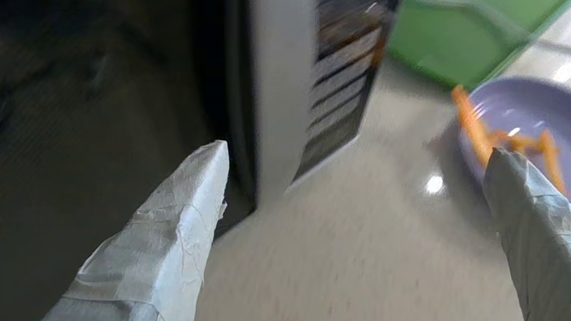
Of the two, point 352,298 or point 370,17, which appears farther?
point 352,298

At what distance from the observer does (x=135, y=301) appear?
0.230 ft

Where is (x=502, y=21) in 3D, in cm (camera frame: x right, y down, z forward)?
(28.3, -18.1, 48.4)

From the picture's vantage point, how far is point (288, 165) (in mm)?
209

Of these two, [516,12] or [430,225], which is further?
[516,12]

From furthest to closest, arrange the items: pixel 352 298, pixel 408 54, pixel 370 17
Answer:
pixel 408 54
pixel 352 298
pixel 370 17

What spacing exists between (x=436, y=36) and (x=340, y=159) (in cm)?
22.6

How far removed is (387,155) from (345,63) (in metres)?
0.162

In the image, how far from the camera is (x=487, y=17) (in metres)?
0.486

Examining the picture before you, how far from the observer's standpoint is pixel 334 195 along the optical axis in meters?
0.335

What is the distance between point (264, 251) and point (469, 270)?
17.1cm

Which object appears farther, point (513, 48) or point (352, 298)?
point (513, 48)

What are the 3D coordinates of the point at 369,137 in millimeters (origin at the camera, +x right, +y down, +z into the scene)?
(82, -22, 370)

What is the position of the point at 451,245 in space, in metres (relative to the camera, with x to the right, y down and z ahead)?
(0.142, 0.072, 0.315)

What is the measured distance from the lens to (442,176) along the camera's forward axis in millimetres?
351

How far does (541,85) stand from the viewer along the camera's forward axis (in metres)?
0.400

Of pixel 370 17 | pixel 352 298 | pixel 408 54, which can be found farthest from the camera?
pixel 408 54

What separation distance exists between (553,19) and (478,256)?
38.2cm

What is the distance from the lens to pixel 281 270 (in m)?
0.298

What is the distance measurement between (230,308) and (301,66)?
0.647ft

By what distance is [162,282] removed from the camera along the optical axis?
0.075 meters

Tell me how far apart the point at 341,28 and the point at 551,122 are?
1.113ft

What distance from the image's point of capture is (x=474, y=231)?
0.326 meters
